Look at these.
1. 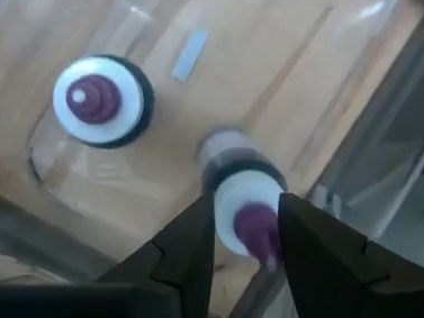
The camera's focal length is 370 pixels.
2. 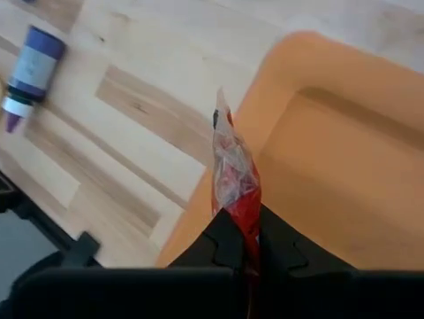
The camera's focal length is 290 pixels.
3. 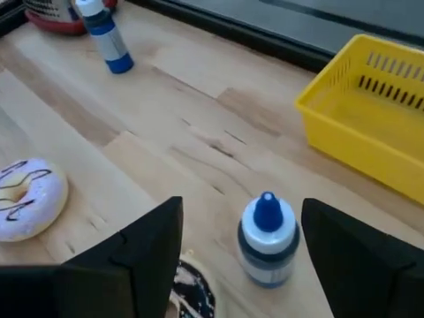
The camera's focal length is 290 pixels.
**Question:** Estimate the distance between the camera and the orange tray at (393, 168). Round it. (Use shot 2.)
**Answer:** It's roughly 20 centimeters from the lens.

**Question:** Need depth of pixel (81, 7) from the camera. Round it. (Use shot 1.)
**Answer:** 20 centimeters from the camera.

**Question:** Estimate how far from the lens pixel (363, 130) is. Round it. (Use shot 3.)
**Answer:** Around 28 centimeters.

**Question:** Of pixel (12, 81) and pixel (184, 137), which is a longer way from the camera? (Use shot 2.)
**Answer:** Pixel (12, 81) lies farther out.

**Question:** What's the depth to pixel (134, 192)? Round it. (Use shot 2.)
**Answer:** It's 28 centimeters away.

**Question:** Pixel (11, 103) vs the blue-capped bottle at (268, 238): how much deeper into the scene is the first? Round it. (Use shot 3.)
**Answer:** Depth difference is 26 centimeters.

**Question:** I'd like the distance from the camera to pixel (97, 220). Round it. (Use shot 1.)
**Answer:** Maybe 22 centimeters.

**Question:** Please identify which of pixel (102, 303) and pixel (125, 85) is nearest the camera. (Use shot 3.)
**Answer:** Going with pixel (102, 303).

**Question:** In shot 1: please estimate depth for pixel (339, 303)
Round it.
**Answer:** Looks like 7 centimeters.

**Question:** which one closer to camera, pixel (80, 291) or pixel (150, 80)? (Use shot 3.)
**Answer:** It's pixel (80, 291).

